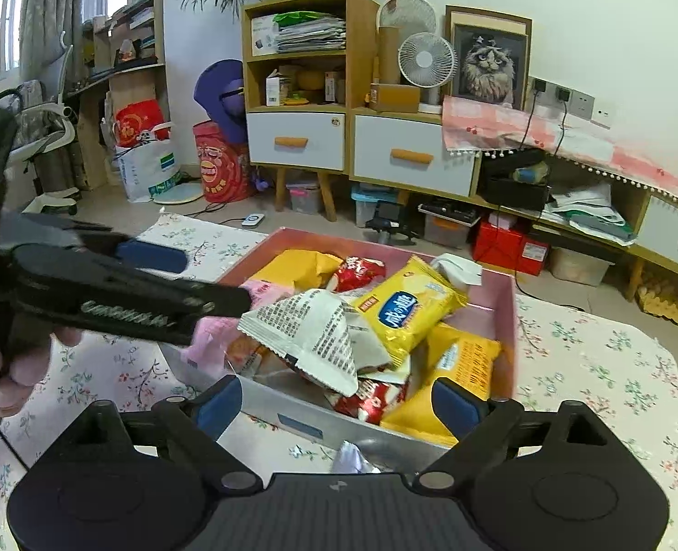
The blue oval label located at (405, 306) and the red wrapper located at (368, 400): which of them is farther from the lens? the blue oval label
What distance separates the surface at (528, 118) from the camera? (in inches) about 30.4 inches
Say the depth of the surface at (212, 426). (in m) about 0.096 metres
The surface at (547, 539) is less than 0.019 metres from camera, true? no
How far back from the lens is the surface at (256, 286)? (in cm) about 25.7 centimetres
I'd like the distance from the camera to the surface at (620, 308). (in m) about 0.799 metres
